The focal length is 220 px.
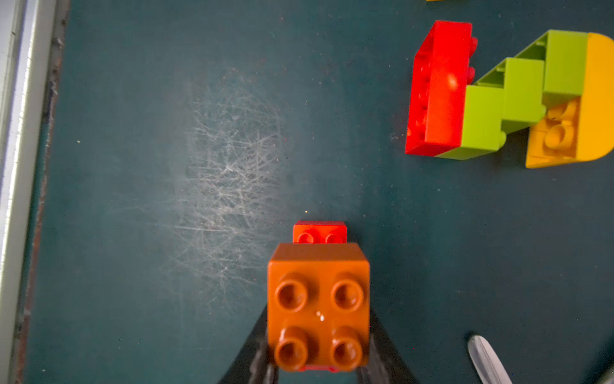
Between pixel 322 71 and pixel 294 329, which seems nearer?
pixel 294 329

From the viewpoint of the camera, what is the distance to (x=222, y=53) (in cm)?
15.9

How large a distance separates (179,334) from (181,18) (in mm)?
214

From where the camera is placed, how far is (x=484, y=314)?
0.140m

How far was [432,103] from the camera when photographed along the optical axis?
0.115 meters

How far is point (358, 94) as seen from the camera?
0.152 meters

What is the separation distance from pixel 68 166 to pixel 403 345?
10.52 inches

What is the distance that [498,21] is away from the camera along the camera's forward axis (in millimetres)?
149

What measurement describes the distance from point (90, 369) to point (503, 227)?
11.75 inches

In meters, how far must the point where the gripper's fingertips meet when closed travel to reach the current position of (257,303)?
0.069

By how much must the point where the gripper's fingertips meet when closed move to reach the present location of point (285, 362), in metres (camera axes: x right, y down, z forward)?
(-0.008, -0.003, -0.032)

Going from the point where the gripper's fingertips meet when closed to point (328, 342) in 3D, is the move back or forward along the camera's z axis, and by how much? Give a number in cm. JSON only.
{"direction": "back", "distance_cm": 3.0}

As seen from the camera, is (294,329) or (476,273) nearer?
(294,329)

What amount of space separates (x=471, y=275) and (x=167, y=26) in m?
0.273

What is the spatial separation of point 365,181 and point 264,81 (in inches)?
3.87

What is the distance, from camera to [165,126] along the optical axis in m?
0.158

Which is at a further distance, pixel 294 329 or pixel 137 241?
pixel 137 241

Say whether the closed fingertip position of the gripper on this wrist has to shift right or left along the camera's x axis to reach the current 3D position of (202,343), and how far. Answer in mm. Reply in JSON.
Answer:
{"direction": "left", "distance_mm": 76}

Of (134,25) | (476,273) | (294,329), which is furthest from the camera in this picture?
(134,25)

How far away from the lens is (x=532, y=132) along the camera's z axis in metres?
0.135

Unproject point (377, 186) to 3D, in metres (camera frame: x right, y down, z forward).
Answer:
(0.045, -0.001, 0.148)

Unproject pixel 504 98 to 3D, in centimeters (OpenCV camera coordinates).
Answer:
(10.2, -4.4, 11.4)

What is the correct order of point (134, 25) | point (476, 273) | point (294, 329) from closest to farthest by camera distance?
point (294, 329) < point (476, 273) < point (134, 25)

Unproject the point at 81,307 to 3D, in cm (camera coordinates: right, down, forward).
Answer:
(-16.6, 7.9, 15.4)

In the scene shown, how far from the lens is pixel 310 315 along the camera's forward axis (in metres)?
0.066

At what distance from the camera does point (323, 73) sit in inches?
6.06

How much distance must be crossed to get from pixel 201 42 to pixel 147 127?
2.80 inches
